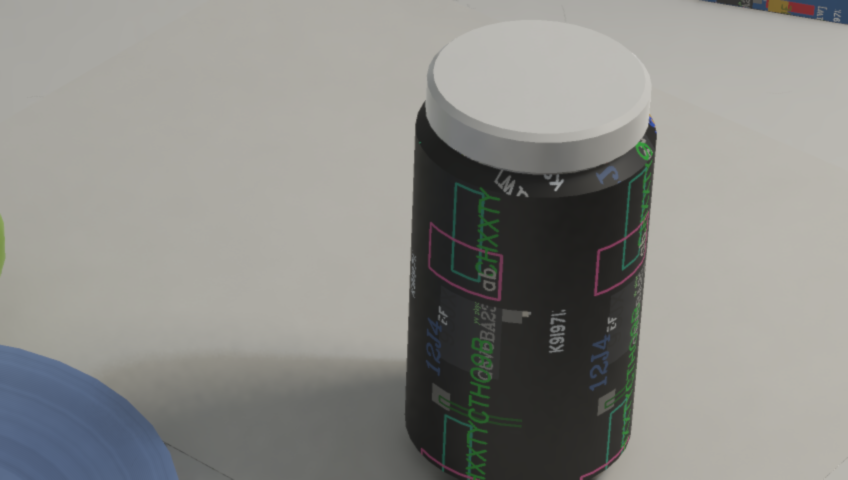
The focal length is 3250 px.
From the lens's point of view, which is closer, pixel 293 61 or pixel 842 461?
pixel 842 461

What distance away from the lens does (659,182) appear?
3.989 feet

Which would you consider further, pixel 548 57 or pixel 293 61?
pixel 293 61

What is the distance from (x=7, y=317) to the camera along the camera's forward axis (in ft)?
3.720

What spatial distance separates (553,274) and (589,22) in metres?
0.320

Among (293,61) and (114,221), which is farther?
(293,61)

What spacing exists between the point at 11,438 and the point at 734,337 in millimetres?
256

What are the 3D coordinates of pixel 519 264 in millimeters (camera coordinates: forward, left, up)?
(1003, -29, -8)

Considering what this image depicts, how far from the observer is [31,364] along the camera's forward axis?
3.545 feet

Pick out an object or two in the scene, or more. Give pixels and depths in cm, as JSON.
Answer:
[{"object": "jar", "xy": [528, 252], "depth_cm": 100.1}]

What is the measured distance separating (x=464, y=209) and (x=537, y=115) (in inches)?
1.48

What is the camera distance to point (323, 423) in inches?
42.95

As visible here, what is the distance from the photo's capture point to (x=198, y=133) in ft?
4.045

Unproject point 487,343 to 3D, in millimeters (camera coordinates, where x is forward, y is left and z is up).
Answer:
(1024, -20, -33)

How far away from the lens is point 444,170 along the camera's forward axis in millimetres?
999

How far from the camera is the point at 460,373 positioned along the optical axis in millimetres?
1036

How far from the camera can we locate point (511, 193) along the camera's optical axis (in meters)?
0.989

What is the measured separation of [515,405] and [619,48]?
0.388 ft
